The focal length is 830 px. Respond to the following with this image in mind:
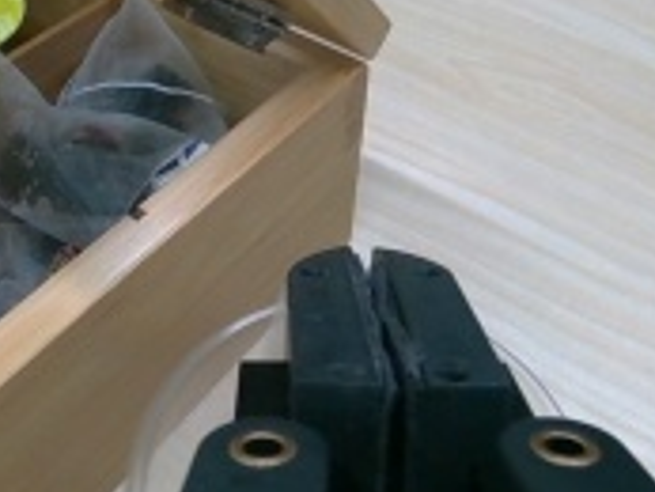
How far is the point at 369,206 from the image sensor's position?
29.7 centimetres

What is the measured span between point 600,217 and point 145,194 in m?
0.171

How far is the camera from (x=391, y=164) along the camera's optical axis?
1.023 feet

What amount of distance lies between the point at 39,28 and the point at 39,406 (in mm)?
165

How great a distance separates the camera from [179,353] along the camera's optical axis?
21.3 centimetres

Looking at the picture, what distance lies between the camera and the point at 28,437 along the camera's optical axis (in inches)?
6.78

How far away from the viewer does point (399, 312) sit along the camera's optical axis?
0.311ft

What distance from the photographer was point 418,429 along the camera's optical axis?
78mm

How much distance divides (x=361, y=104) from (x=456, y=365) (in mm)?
161

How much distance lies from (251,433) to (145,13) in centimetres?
17.6

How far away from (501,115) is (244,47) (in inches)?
5.38

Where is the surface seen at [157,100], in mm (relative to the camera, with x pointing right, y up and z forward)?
(-47, 40, 225)

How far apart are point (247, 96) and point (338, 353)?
168 millimetres

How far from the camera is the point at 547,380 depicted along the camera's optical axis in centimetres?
25.1

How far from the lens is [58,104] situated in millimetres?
229

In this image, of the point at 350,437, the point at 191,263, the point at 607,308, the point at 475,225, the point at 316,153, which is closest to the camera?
the point at 350,437

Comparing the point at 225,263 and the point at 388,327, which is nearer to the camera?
the point at 388,327

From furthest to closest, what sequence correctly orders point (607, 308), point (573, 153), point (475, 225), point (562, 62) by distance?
point (562, 62)
point (573, 153)
point (475, 225)
point (607, 308)

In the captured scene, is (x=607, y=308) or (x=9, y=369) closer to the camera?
(x=9, y=369)

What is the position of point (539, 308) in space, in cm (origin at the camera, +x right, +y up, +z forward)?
(6.8, -2.0, 27.0)

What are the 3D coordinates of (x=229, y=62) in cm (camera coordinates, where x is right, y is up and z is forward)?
(-2.9, 5.3, 23.9)

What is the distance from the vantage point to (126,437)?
8.30 inches

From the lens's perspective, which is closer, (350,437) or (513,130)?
(350,437)
